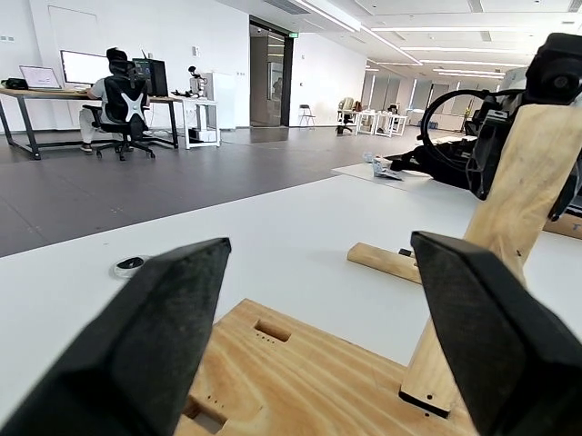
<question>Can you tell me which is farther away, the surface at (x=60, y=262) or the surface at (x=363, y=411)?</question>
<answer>The surface at (x=60, y=262).</answer>
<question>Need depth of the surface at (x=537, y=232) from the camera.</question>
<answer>6.9 inches.</answer>
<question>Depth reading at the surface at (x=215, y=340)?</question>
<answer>8.7 inches.</answer>
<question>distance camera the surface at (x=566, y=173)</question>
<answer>6.5 inches.</answer>
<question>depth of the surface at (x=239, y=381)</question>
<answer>7.4 inches.</answer>
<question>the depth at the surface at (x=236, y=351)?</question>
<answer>8.3 inches.</answer>
